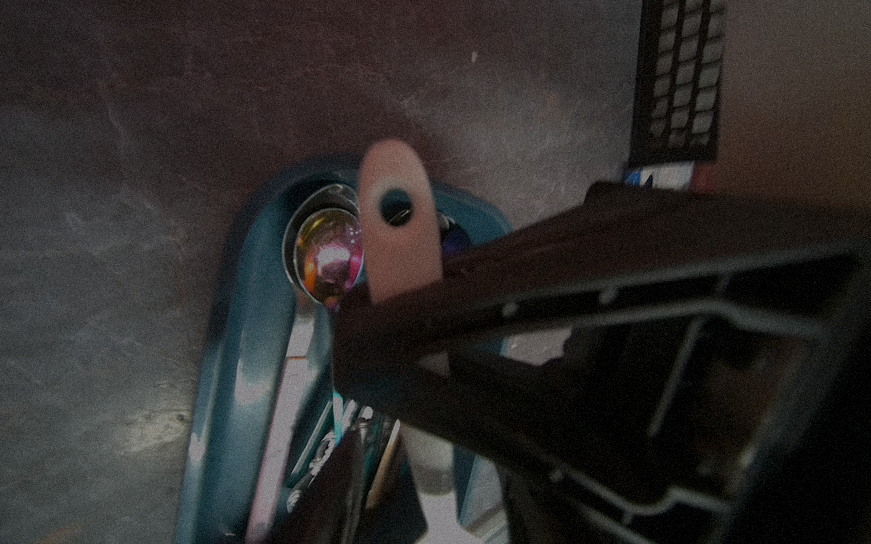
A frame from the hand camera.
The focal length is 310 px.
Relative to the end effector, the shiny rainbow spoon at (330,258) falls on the left.
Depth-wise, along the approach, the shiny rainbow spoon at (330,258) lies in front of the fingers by 91 millimetres.
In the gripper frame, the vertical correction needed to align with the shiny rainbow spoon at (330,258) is 17 millimetres up.
